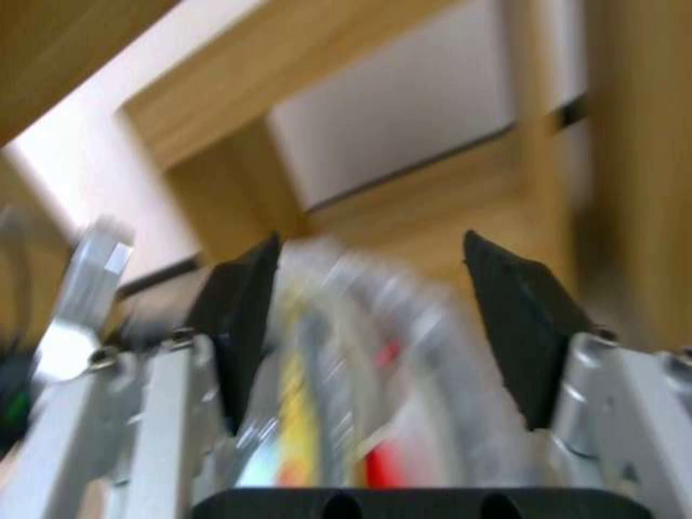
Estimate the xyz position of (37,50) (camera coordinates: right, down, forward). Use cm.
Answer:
(-60.4, -31.0, 67.7)

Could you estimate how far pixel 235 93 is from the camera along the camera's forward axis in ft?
1.606

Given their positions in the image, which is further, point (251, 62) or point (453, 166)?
point (453, 166)

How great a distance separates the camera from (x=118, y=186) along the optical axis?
1.189 meters

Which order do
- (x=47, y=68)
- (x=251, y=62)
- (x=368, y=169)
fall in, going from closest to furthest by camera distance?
(x=251, y=62)
(x=47, y=68)
(x=368, y=169)

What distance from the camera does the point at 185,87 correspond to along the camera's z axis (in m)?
0.498

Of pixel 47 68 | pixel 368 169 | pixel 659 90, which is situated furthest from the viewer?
pixel 368 169

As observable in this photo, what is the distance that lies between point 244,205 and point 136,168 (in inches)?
26.57

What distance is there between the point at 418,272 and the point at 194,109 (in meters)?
0.415

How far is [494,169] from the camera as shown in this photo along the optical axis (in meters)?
0.722

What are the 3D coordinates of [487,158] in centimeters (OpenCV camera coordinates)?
(30.9, -16.7, 75.6)

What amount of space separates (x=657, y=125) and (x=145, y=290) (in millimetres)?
1545

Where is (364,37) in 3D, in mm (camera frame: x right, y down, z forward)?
(22, -203, 422)

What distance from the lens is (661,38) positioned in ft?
1.099

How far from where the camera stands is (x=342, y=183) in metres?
1.055

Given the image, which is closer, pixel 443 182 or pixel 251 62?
pixel 251 62

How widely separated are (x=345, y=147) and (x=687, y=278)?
77.5cm

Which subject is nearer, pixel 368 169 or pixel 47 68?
pixel 47 68

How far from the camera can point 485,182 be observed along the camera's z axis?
70.3 centimetres

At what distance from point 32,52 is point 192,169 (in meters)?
0.413

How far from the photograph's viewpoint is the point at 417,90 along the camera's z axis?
0.897 meters

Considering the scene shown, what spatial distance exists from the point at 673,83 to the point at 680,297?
187mm

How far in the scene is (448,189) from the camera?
0.751 m
